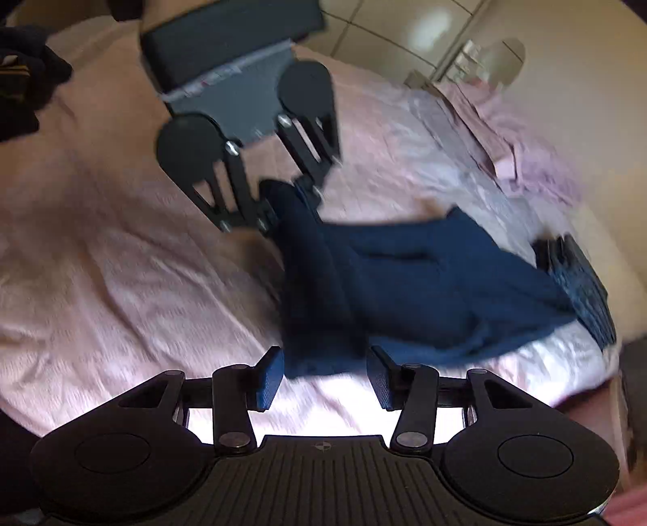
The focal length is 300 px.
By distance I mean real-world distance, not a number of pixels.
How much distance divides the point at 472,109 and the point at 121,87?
1.194 metres

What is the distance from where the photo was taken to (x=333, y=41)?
5.182ft

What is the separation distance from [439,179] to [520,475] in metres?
0.783

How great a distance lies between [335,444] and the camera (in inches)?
2.22

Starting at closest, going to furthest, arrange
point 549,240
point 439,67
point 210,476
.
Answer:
point 210,476, point 549,240, point 439,67

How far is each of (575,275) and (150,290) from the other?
2.932ft

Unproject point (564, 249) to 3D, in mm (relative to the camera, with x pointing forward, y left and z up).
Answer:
(600, -655, 86)

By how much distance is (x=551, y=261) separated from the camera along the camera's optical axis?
60.6cm

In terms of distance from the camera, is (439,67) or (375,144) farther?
(439,67)

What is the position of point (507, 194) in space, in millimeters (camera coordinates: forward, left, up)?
(830, -629, 290)

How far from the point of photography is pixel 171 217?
1.040 feet

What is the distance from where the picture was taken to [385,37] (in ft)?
5.116

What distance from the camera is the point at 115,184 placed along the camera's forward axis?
1.008ft

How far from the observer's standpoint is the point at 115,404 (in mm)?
60

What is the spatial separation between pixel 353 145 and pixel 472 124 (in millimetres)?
660

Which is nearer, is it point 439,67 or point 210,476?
point 210,476

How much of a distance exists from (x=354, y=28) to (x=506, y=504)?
2.301 m

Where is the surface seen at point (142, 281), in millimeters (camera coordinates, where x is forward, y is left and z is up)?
(270, 180, 1)

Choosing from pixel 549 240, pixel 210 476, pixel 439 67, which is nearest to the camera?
pixel 210 476

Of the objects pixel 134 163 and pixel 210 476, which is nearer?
pixel 210 476

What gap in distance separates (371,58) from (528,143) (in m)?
1.456

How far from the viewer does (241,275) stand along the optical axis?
31.9cm

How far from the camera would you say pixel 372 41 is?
157.6 centimetres
